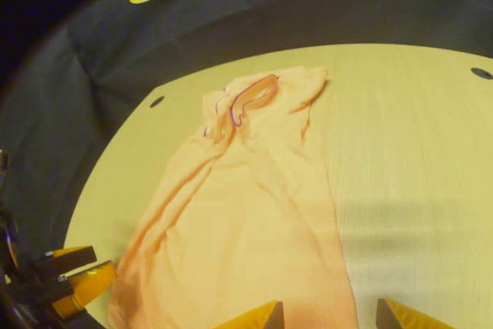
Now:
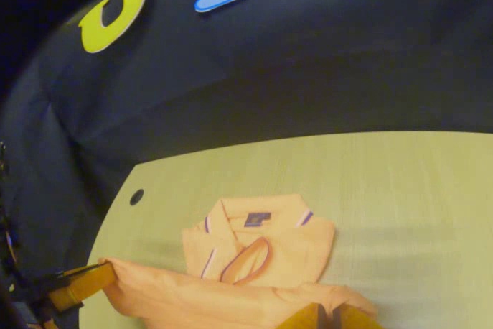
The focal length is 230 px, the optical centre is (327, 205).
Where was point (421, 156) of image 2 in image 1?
[397, 56]
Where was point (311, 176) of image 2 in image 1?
[310, 64]
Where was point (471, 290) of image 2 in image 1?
[440, 113]
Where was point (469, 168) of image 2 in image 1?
[436, 63]
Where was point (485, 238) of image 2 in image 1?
[449, 92]
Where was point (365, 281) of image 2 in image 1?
[349, 103]
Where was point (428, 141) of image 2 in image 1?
[404, 50]
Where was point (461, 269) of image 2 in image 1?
[430, 102]
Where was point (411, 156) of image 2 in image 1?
[389, 55]
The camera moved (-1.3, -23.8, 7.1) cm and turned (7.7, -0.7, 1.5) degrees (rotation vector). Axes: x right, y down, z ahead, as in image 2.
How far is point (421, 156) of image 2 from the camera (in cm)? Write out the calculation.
Same point in image 1: (397, 56)
Lens distortion: too large to triangulate
Depth by eye ~ 38.4 cm
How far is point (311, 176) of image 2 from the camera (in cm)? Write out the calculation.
Same point in image 1: (310, 64)
Lens distortion: too large to triangulate
Depth by eye ~ 39.4 cm
